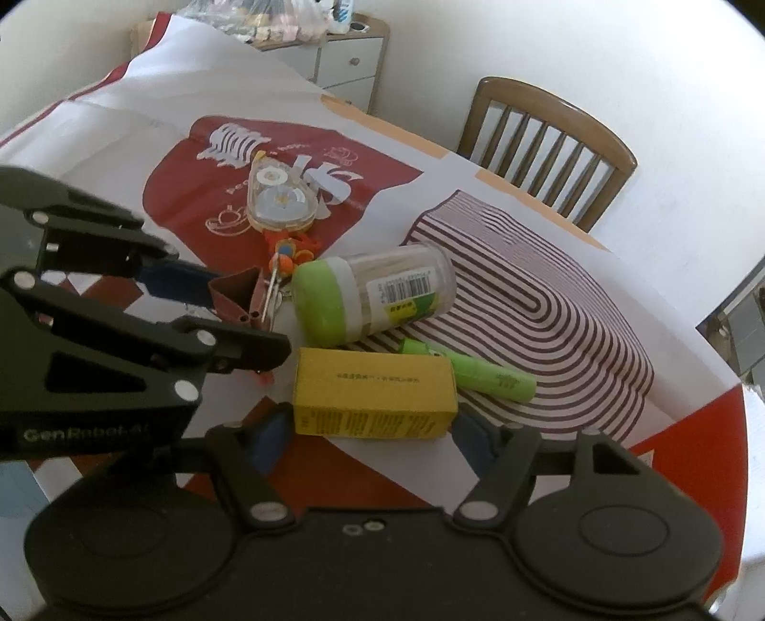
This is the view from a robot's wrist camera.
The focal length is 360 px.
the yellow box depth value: 5.8 inches
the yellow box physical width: 1.5 inches
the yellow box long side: 2.8 inches
